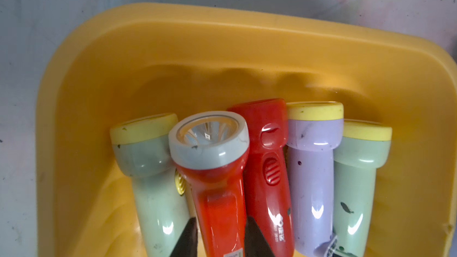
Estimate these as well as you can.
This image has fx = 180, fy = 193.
Q: Is the red flashlight near (x=265, y=180) on the gripper's line, within 0.55 inches?
A: nope
Q: Suppose you drive the end effector forward by 0.8 inches. Would you still come up short of the red flashlight near (x=265, y=180)?
A: yep
